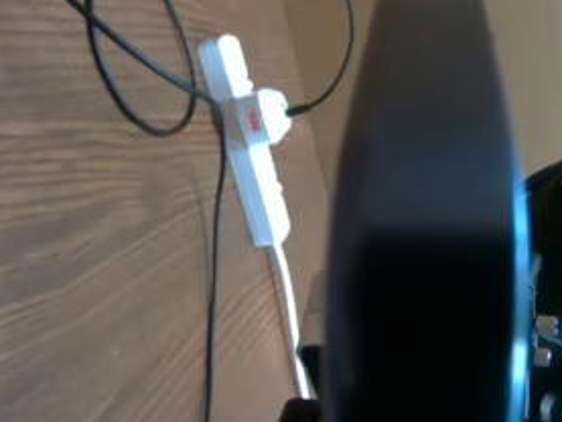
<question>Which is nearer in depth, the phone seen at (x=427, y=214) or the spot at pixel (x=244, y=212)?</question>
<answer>Pretty sure it's the phone seen at (x=427, y=214).</answer>
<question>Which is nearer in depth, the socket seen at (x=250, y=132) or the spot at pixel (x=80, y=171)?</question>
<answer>Pretty sure it's the spot at pixel (x=80, y=171).</answer>
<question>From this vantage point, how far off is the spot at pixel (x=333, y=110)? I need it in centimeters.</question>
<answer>97.0 cm, roughly.</answer>
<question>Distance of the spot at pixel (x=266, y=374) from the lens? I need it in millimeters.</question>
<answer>Roughly 629 mm from the viewpoint.</answer>
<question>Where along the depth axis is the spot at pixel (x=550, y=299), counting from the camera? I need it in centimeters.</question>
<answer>The spot at pixel (x=550, y=299) sits about 25.0 cm away.</answer>
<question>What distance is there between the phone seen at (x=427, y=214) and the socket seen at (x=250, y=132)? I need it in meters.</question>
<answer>Somewhere around 0.588 m.</answer>
